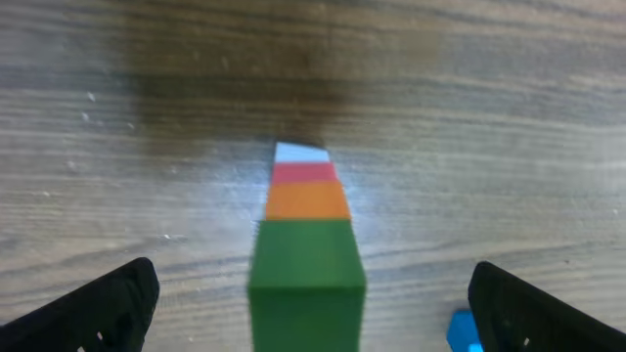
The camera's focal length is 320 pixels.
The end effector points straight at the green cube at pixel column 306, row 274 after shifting 1mm to the left and 22mm up.
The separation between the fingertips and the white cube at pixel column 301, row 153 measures 76mm.
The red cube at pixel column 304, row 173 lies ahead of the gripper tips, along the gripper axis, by 35mm.
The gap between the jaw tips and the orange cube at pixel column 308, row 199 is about 24mm.
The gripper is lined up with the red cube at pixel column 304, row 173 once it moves 4mm to the left and 18mm up.
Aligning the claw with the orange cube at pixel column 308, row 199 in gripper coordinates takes 1mm to the left and 20mm up.
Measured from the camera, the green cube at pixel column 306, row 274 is 71mm away.
